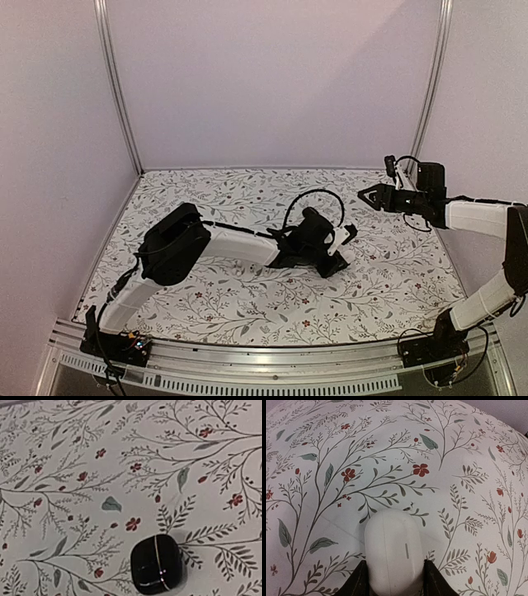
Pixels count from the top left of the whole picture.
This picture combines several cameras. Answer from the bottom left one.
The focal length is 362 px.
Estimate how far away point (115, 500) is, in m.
0.404
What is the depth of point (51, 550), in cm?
41.5
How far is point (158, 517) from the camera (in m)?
0.354
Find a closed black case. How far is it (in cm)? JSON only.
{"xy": [156, 563], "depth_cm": 29.5}
